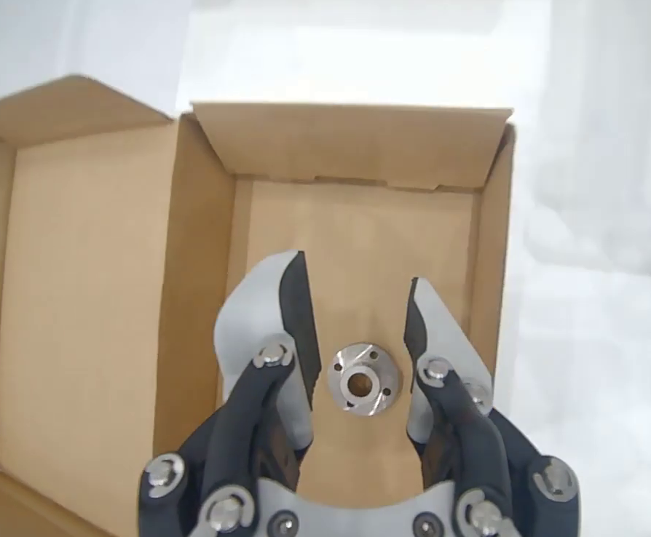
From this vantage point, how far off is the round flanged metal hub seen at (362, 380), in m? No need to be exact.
0.27 m
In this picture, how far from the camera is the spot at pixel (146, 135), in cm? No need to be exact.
24 cm
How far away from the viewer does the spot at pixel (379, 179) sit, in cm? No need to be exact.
26 cm
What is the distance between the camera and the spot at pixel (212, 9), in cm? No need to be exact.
30 cm
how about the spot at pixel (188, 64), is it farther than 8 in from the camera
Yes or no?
Yes
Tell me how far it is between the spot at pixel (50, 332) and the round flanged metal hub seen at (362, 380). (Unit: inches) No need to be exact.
10 in
